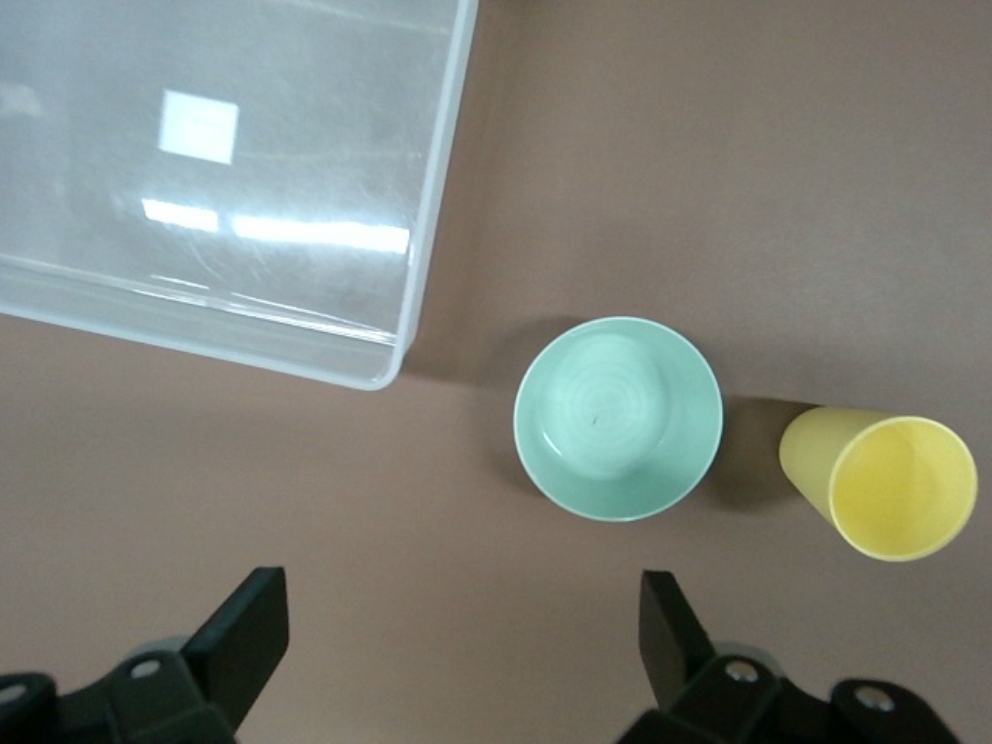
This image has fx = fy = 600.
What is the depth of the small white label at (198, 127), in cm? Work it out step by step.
Real size ≈ 4.5 cm
Edges: (161, 120), (234, 135)
Size in pixels = √((234 − 161)² + (135 − 120)²) = 75 px
Distance from the camera = focal length × real size / size in pixels = 600 × 4.5 / 75 = 36.0 cm
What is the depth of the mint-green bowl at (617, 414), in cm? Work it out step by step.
Real size ≈ 12.0 cm
Edges: (515, 418), (721, 418)
Size in pixels = 721 − 515 = 206 px
Distance from the camera = focal length × real size / size in pixels = 600 × 12.0 / 206 = 35.0 cm
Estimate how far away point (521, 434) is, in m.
0.351
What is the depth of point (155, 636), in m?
0.407
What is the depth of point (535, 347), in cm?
37.8
